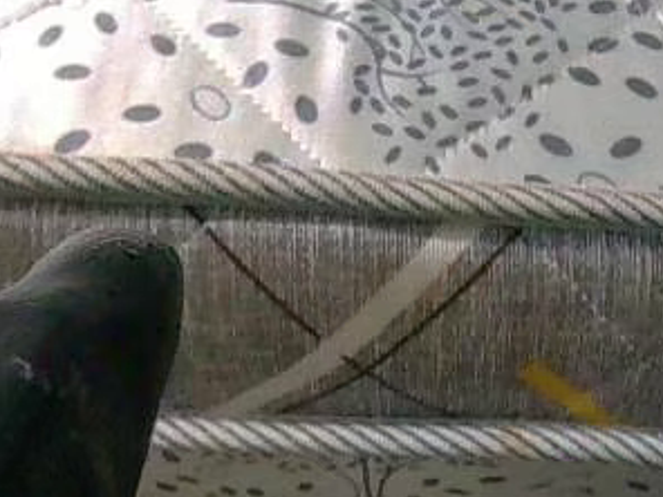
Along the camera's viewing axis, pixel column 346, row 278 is 21.1 centimeters out.
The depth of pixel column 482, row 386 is 22.8 centimeters.
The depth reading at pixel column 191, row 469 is 27.7 centimeters.
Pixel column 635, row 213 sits 20.1 centimeters from the camera.
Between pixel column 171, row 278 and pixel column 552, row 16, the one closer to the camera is pixel column 171, row 278.
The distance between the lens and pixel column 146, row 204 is 21.1 centimeters.
